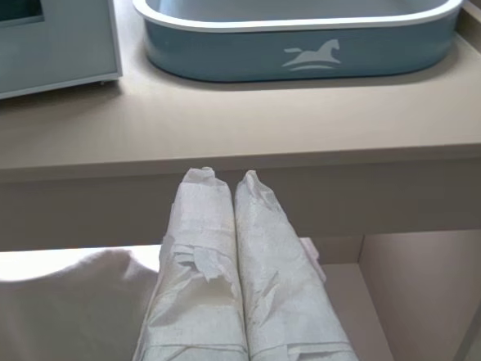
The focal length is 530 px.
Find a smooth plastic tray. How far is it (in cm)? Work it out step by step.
Pixel: (300, 29)
Opposite edges: (140, 14), (462, 0)
Size in pixels = sqrt((462 - 140)^2 + (14 - 0)^2) = 322 px
True size: about 31.8 cm
Depth = focal length * true size / size in pixels = 530 * 31.8 / 322 = 52.3 cm
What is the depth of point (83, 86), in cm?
54.2
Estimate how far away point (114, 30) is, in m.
0.49
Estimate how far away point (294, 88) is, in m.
0.52
